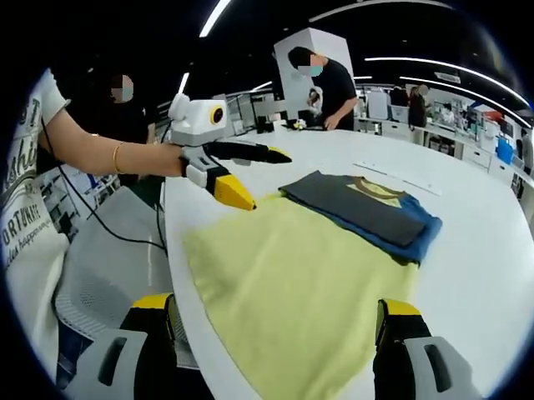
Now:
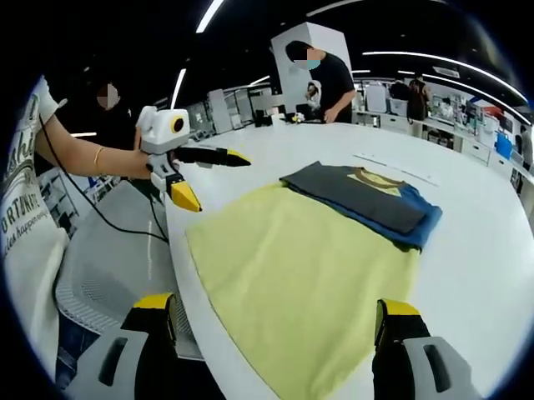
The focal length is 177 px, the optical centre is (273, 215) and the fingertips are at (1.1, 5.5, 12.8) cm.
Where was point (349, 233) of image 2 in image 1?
[347, 246]
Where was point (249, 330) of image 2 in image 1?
[244, 340]
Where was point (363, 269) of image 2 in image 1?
[361, 281]
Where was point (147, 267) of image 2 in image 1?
[146, 275]
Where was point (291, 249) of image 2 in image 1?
[288, 261]
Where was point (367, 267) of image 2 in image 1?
[365, 279]
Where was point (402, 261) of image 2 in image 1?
[401, 273]
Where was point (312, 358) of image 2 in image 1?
[308, 368]
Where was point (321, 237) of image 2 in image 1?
[318, 249]
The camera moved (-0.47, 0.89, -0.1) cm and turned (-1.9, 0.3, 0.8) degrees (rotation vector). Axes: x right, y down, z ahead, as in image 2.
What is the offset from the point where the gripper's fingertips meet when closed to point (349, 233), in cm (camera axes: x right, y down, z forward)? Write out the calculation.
Match in image 1: (347, 246)
Lens distortion: small
With the camera's turn undone = (347, 246) rotated by (1.9, -0.3, -0.8) degrees = (346, 239)
Disparity in y = 239 - 233 = 6 px, too small to triangulate
Estimated depth ~ 24.3 cm
Right of the camera ~ 11.2 cm
Down from the camera ~ 2.7 cm
Offset = (right, down, depth) - fingertips = (11.2, 2.7, 24.3) - (1.1, 5.5, 12.8) = (10.1, -2.8, 11.5) cm
Between the fingers? no
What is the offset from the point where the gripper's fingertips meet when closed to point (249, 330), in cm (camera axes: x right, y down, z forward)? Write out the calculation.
Match in image 1: (244, 340)
Lens distortion: too large to triangulate
Estimated depth ~ 16.4 cm
Right of the camera ~ -2.7 cm
Down from the camera ~ 12.7 cm
Offset = (right, down, depth) - fingertips = (-2.7, 12.7, 16.4) - (1.1, 5.5, 12.8) = (-3.8, 7.2, 3.6) cm
Between the fingers? no
